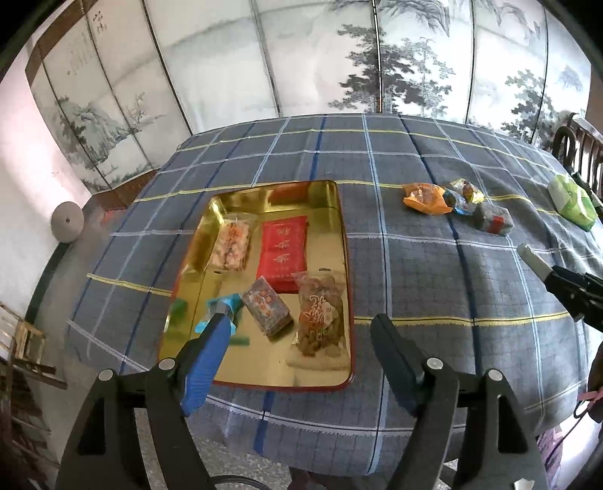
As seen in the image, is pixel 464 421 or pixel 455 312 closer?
pixel 464 421

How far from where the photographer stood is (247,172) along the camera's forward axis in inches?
16.32

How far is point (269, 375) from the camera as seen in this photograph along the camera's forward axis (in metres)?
0.199

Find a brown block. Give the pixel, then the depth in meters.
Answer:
(267, 305), 0.215 meters

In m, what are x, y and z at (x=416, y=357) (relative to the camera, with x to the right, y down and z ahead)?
(0.041, 0.035, 0.069)

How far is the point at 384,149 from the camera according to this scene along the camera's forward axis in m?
0.399

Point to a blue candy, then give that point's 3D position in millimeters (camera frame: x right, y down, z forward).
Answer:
[225,303], at (-76, 48, 224)

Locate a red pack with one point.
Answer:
(283, 248)

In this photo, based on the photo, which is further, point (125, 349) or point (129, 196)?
point (129, 196)

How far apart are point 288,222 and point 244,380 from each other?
192mm

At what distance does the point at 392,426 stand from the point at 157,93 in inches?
58.20

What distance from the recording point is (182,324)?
0.717 ft

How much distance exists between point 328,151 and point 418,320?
1.141ft

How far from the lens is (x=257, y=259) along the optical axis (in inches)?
11.23

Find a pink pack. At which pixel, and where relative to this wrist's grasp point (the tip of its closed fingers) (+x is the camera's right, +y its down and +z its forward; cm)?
(230, 246), offset (-8.6, -4.6, 14.5)

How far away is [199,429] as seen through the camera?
167 mm

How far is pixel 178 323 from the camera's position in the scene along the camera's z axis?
0.211 meters

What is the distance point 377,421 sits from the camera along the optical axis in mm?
156

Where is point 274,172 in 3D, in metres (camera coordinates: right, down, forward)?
(-0.046, -0.151, 0.398)

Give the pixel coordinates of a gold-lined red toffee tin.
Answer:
(340,241)

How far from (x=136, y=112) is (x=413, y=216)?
1524 mm

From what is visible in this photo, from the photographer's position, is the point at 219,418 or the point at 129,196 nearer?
the point at 219,418
